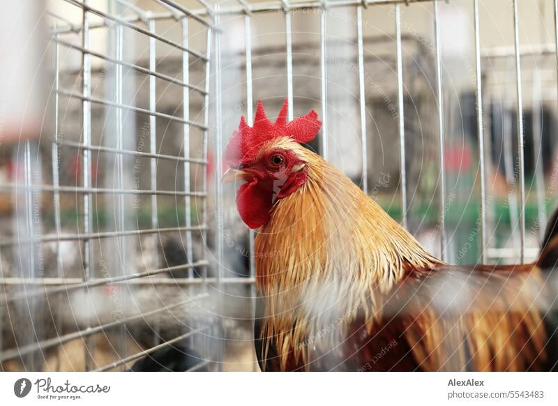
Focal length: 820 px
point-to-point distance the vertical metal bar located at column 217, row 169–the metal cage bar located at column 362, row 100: 15 centimetres
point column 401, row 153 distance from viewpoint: 74 centimetres
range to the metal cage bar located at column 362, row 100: 75 centimetres
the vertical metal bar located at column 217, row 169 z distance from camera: 78 centimetres
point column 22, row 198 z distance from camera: 76 centimetres
